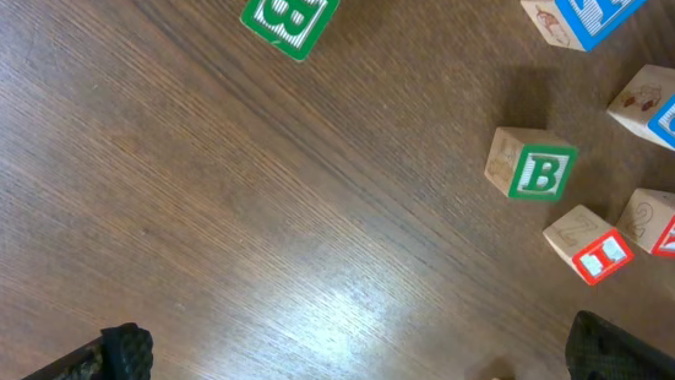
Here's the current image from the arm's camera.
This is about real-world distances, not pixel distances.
Between the point at [629, 133] and the point at [622, 48], how far is it? Round it. Tell me briefly.
=> Close to 5 centimeters.
what depth is the point at [126, 299] at
Round it. Tell me briefly.
=> It's 25 centimeters away.
Please report the distance between the lens and the point at [622, 48]. Round it. Tell me briefly.
=> The depth is 21 centimeters.
Under 10 centimeters from the camera, the point at [629, 133]? Write 1 for yes and 0 for no.
=> 0
distance camera the point at [490, 99]
Round it. Tell me briefly.
=> That's 21 centimeters.
Tell me the distance from the camera to the point at [191, 260]. Round it. Tell me briefly.
=> Maybe 24 centimeters.
